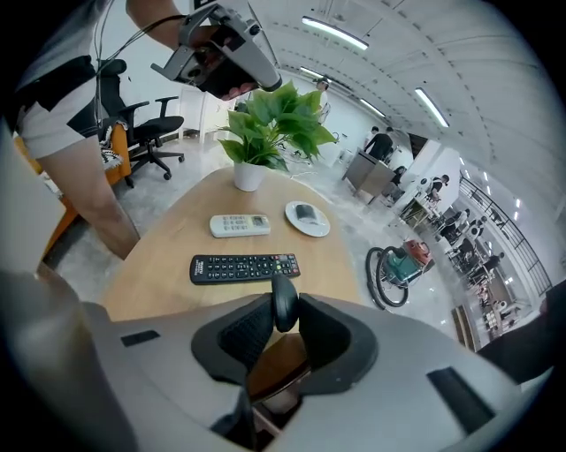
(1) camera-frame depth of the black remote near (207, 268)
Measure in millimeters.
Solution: about 193 mm
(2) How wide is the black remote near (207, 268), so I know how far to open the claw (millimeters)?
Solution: about 45 mm
